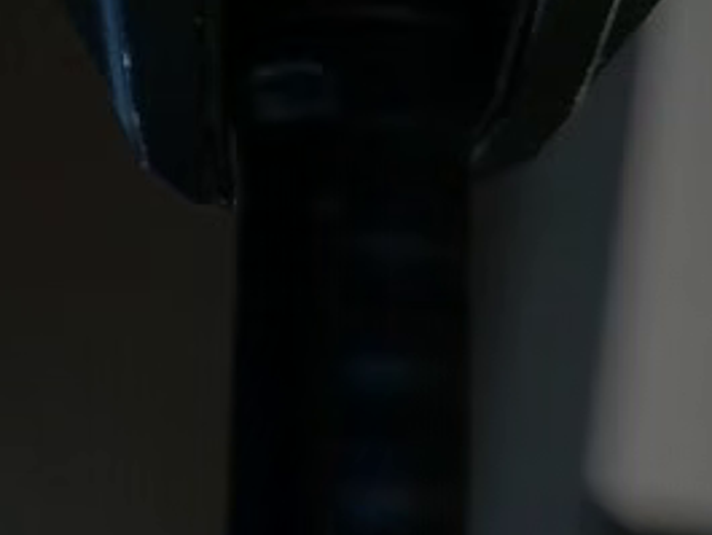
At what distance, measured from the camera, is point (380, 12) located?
76mm

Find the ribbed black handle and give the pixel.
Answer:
(345, 455)

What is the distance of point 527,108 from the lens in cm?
9.0

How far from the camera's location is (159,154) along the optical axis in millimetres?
87

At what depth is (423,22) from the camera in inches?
3.06
